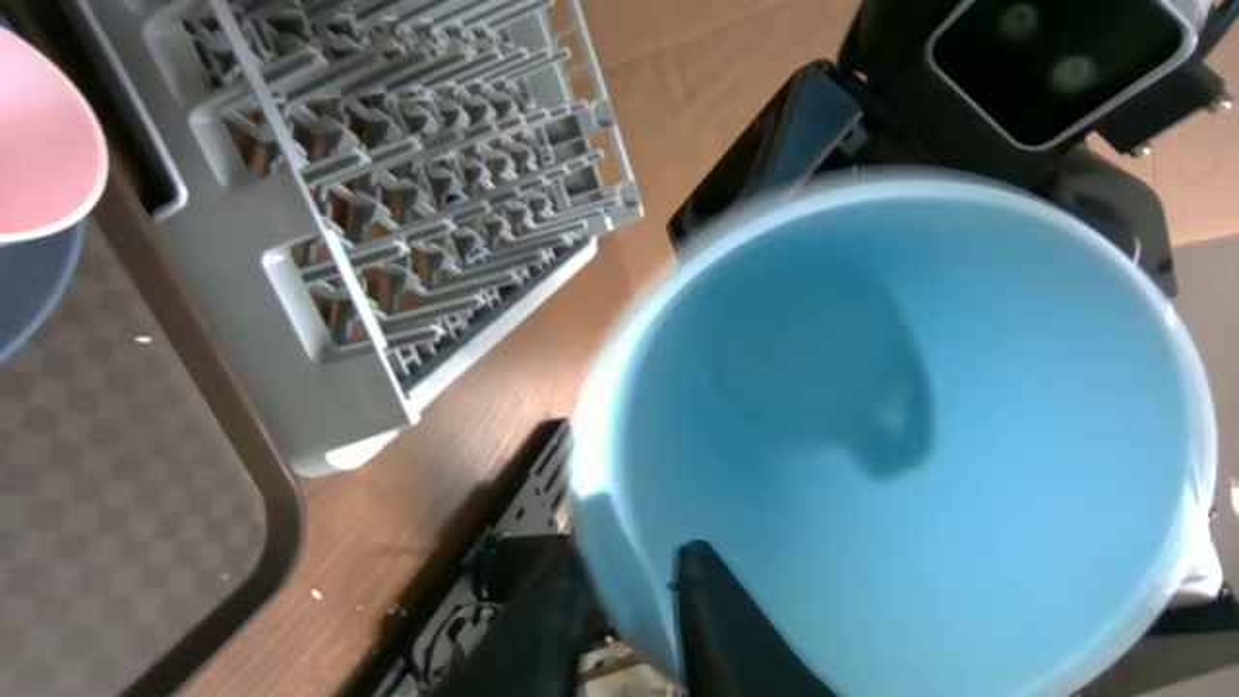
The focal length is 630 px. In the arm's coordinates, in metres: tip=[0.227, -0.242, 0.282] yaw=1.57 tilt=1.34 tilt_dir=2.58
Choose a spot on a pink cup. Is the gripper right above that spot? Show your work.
Pink cup: pixel (41, 134)
Going straight down, the gripper lands at: (617, 571)
Offset right in the picture ~ -0.034 m
Offset up in the picture ~ 0.150 m
Picture right, in the arm's axes = (cos(yaw), sin(yaw)) = (cos(1.57), sin(1.57)) = (0.001, 1.000)
Picture up, in the arm's axes = (-sin(yaw), cos(yaw)) = (-1.000, 0.001)
Move = offset right * picture right + offset up * picture up = -0.034 * (0.001, 1.000) + 0.150 * (-1.000, 0.001) = (-0.150, -0.034) m
Goal = tip + move = (0.227, -0.242) + (-0.150, -0.034) = (0.077, -0.276) m
Distance to move = sqrt((-0.150)**2 + (-0.034)**2) = 0.154 m
Lined up (within 0.02 m)? 0.154 >= 0.02, so no
